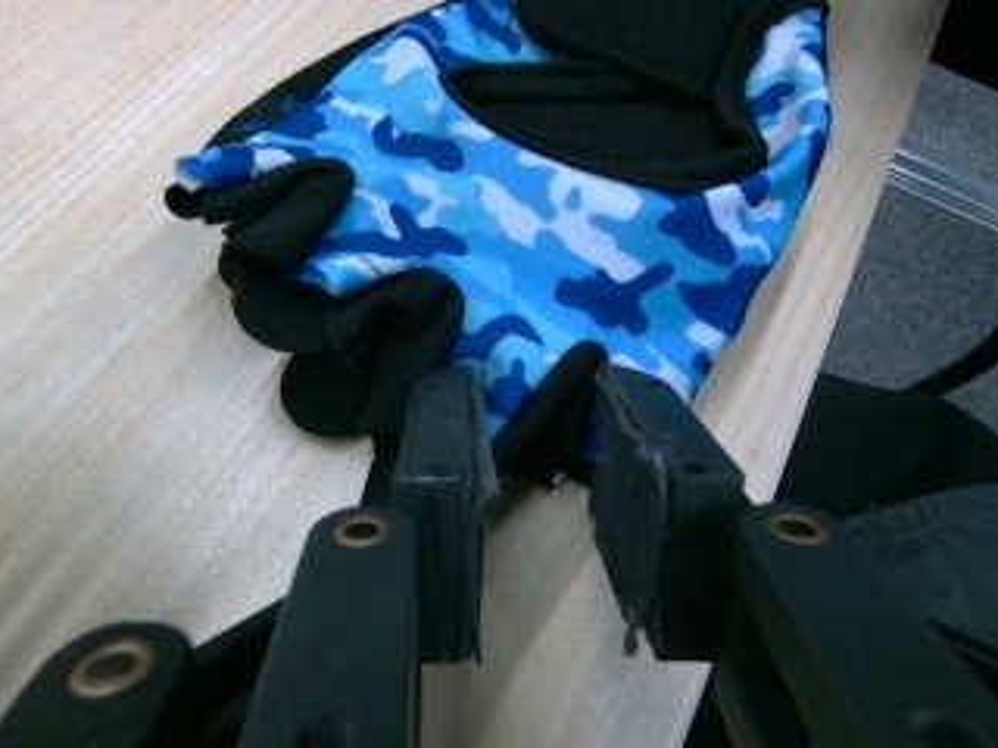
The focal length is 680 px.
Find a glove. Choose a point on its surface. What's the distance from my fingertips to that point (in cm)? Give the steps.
Where the fingertips would meet: at (541, 419), depth ~ 11.4 cm
Glove: at (503, 194), depth ~ 12.5 cm
Forward = object depth - fingertip depth = 12.5 - 11.4 = 1.1 cm
Right of the fingertips ~ -0.6 cm
Down from the fingertips ~ -4.1 cm
Total distance = sqrt(forward**2 + right**2 + down**2) = sqrt(1.1**2 + (-0.6)**2 + (-4.1)**2) = 4.3 cm
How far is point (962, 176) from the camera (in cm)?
115.8
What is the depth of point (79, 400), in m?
0.11
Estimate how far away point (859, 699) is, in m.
0.05
